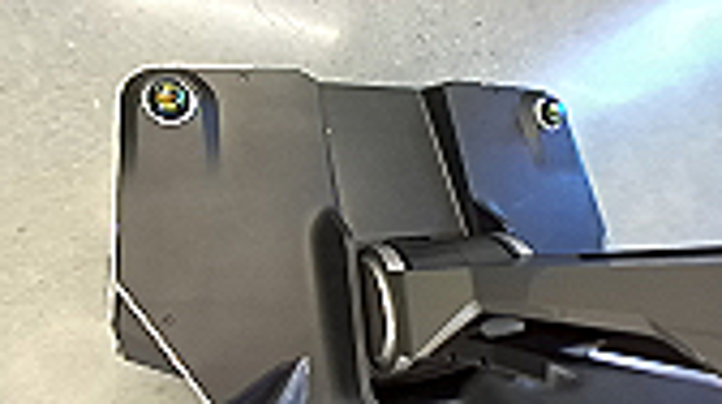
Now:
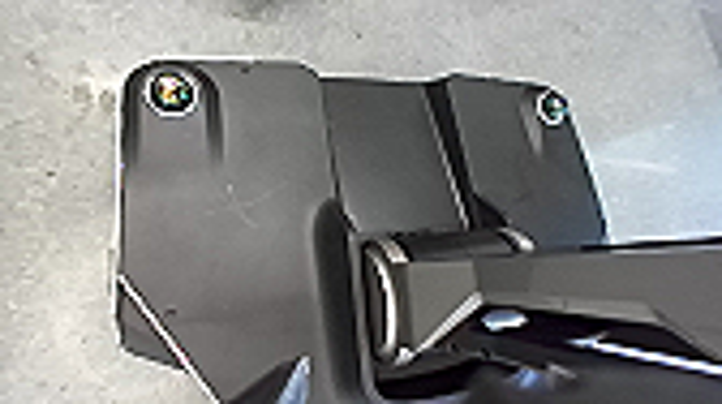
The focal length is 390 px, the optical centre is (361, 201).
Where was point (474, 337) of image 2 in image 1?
[472, 345]
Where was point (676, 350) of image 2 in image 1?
[673, 359]
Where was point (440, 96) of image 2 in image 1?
[439, 105]
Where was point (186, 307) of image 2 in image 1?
[183, 312]
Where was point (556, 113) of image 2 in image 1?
[555, 118]
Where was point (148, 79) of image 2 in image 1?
[144, 87]
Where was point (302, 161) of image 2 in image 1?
[300, 167]
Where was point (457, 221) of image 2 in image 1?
[457, 231]
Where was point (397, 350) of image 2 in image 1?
[395, 357]
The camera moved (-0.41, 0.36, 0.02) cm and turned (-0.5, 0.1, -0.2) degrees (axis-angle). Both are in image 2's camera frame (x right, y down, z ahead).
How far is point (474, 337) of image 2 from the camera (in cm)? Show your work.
Same point in image 1: (472, 345)
Lens distortion: small
Corrected for the turn = (472, 345) rotated by (0.5, -0.1, 0.2) degrees = (470, 341)
Shift in x = 470 - 474 = -4 px, too small to triangulate
Estimated depth ≈ 32.6 cm
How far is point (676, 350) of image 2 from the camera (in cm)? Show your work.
Same point in image 1: (673, 359)
Lens distortion: small
Corrected for the turn = (673, 359) rotated by (0.5, -0.1, 0.2) degrees = (670, 356)
Shift in x = 670 - 676 = -6 px, too small to triangulate
Estimated depth ≈ 22.2 cm
